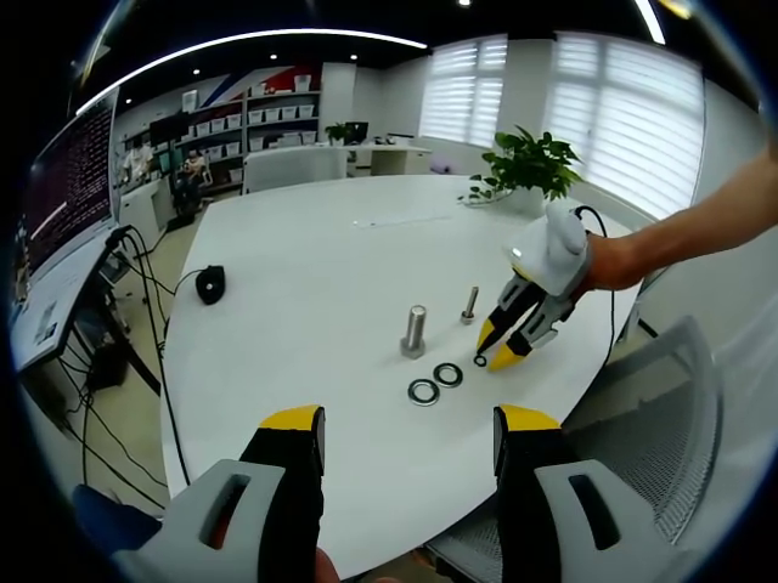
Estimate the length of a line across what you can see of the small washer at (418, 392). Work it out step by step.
True size ≈ 3.6 cm
Edge pixels: (407, 392), (439, 392)
Size in the image = 439 - 407 = 32 px
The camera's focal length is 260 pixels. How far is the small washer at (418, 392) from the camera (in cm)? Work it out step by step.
Distance from the camera = focal length * true size / size in the image = 260 * 3.6 / 32 = 29.2 cm
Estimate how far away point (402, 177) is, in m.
1.18
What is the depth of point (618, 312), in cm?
43.6
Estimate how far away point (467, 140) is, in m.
2.95
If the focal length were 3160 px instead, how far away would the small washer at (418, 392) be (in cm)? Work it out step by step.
Distance from the camera = focal length * true size / size in the image = 3160 * 3.6 / 32 = 355.5 cm
